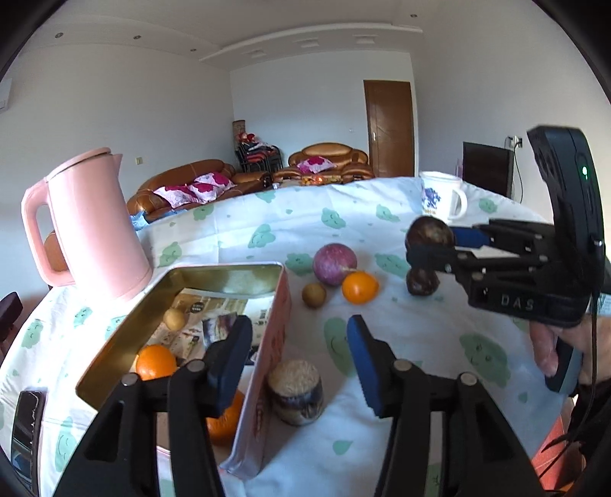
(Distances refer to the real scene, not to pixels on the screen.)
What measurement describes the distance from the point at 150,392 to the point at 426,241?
0.636ft

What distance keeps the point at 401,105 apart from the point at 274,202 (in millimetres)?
4335

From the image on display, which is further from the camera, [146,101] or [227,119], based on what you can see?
[227,119]

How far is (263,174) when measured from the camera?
348.4 centimetres

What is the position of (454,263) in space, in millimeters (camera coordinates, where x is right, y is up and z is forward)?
(103, -1, 130)

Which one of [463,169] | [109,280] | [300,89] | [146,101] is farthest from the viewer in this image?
[300,89]

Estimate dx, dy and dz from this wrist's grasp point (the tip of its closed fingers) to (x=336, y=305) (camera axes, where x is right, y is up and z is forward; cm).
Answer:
(4.0, -1.2, 11.6)

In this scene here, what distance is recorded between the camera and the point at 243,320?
0.363 feet

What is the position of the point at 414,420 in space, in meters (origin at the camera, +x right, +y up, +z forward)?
(0.033, -0.045, 0.049)

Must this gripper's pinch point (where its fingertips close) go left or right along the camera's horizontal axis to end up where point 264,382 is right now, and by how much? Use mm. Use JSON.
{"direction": "left", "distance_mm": 23}

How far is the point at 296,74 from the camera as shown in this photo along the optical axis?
10.971 ft

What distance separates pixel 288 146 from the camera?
4074mm

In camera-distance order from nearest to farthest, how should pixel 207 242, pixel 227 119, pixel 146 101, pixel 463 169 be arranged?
pixel 207 242
pixel 463 169
pixel 146 101
pixel 227 119

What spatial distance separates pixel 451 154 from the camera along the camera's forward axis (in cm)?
227.2

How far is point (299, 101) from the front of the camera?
361.2cm

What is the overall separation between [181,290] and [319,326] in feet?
0.606

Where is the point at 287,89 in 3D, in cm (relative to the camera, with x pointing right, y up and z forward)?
(-21.9, 323.0, 352.3)

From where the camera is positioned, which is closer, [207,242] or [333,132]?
[207,242]

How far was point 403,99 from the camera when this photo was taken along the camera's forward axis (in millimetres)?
3183

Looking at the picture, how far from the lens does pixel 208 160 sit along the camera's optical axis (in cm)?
317.6

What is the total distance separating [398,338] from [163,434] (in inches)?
8.63

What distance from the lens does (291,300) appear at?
26.2 centimetres

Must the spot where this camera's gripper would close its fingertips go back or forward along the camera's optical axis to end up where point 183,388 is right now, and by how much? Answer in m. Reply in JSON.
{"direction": "back", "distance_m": 0.069}

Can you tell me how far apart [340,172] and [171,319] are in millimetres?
3431

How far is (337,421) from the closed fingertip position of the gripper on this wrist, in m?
0.081

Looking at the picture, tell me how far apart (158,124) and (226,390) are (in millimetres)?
3463

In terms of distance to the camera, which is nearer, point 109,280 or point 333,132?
point 109,280
